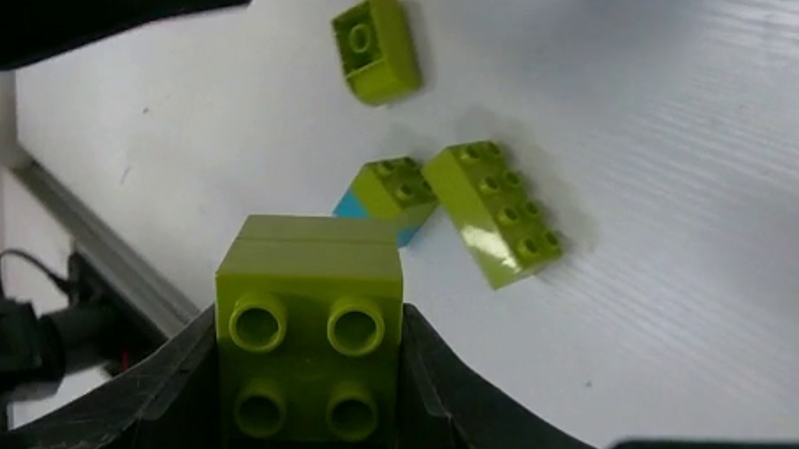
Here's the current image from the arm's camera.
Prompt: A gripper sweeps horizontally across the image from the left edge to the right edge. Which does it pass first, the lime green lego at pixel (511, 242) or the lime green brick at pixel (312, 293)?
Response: the lime green brick

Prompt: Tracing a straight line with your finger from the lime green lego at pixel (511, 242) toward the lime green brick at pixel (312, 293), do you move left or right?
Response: left

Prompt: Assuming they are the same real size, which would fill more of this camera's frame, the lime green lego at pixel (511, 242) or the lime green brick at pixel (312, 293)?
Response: the lime green brick

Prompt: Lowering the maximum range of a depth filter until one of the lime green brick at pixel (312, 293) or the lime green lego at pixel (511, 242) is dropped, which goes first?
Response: the lime green lego

